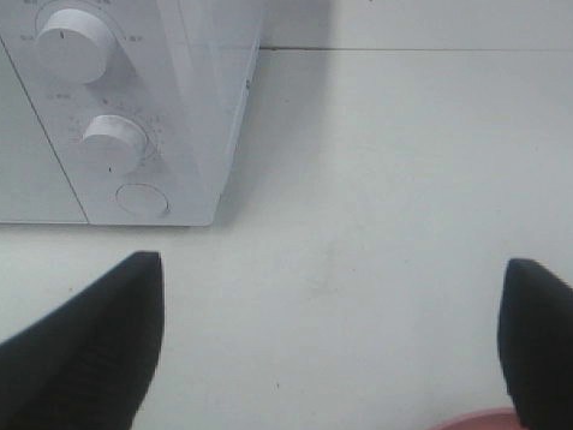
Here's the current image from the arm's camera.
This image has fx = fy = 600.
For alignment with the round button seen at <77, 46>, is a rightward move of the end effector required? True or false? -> False.
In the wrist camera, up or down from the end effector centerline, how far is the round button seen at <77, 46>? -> Up 0.7 cm.
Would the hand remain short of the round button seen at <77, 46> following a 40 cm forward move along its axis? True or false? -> False.
